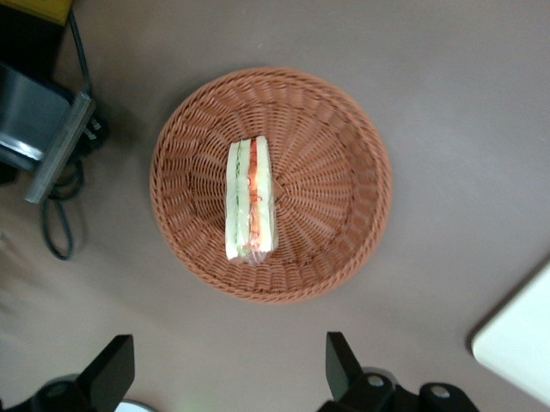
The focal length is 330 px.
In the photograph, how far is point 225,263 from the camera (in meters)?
0.468

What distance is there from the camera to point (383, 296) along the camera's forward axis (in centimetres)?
49.2

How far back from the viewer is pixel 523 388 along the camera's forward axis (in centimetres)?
51.5

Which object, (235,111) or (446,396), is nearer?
(446,396)

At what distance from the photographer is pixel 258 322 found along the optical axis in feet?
1.710

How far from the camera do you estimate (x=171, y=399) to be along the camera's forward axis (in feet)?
1.905

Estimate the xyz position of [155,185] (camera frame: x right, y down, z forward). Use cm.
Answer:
(-15.1, -3.1, 41.4)

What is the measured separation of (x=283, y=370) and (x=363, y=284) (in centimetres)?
20.1

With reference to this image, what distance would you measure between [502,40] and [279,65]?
26.0cm

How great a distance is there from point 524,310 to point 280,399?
402 mm

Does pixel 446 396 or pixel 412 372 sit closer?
pixel 446 396

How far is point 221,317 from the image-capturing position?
20.63 inches

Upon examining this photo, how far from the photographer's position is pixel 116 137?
0.452 meters

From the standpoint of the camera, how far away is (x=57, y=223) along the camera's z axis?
496 mm

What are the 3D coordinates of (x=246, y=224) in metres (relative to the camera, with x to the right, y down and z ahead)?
(-0.033, 0.015, 0.355)

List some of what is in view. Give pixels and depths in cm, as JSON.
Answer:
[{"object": "basket", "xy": [345, 146], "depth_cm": 42.3}, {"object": "sandwich", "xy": [249, 199], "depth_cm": 36.8}]

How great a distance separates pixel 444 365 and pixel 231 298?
34.9 cm

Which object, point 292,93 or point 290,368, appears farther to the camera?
point 290,368
